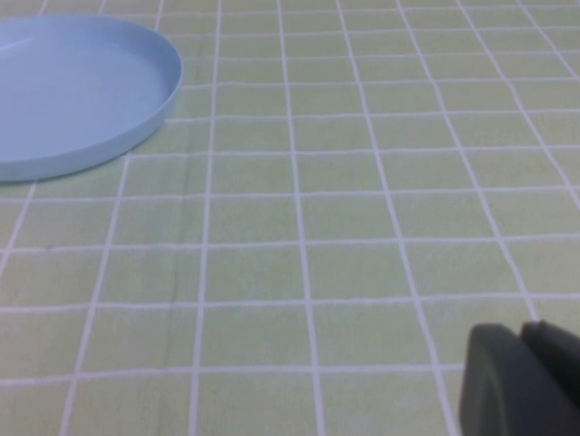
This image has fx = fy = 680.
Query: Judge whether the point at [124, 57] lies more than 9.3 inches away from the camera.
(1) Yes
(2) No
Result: 1
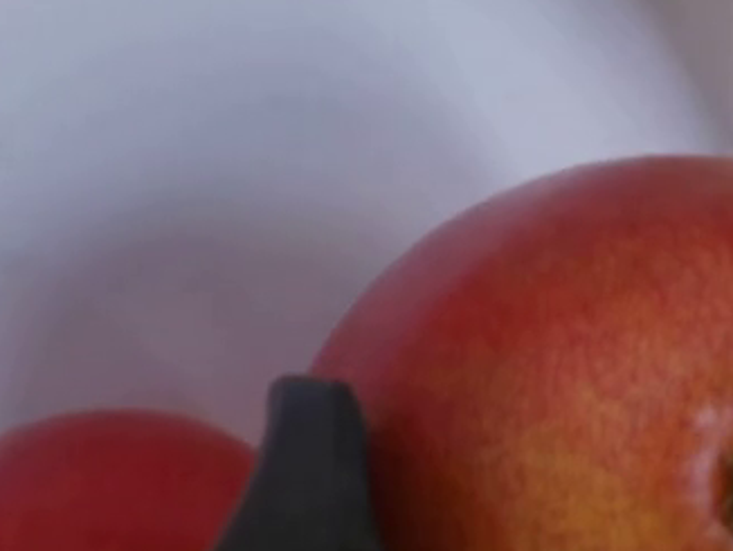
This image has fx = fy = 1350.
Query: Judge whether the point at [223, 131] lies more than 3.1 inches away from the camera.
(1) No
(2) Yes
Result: 2
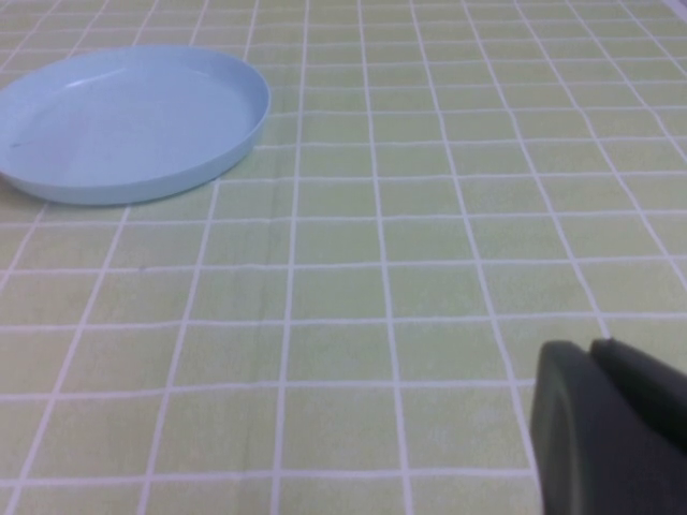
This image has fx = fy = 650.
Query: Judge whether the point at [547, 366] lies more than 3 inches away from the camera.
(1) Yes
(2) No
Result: 1
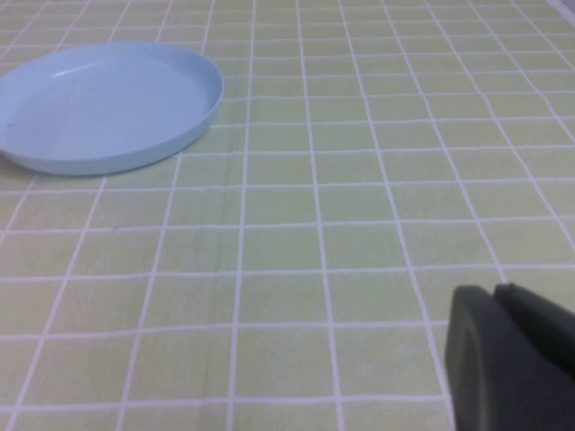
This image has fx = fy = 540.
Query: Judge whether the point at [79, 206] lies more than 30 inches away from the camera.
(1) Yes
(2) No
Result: 2
